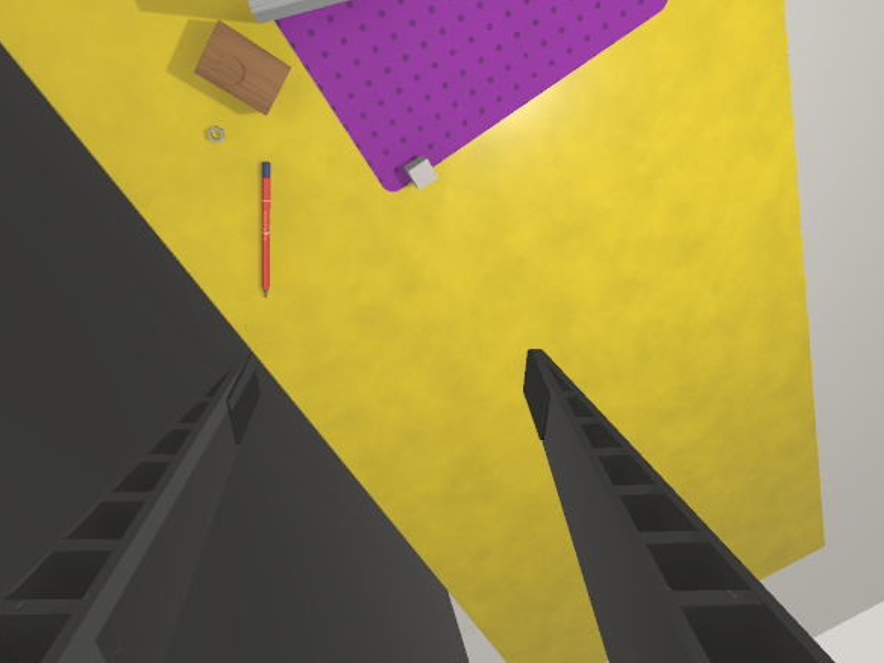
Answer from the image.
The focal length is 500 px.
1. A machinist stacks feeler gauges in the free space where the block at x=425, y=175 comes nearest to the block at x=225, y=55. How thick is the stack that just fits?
About 13.9 cm
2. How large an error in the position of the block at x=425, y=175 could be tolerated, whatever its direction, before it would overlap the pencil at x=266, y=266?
About 13.3 cm
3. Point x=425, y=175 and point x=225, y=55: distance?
About 20.6 cm
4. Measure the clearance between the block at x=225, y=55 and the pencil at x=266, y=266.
About 4.6 cm
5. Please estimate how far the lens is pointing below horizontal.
About 56°
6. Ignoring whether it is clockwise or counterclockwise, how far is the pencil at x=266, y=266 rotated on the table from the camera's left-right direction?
About 81°
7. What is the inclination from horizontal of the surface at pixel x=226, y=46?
About 0°
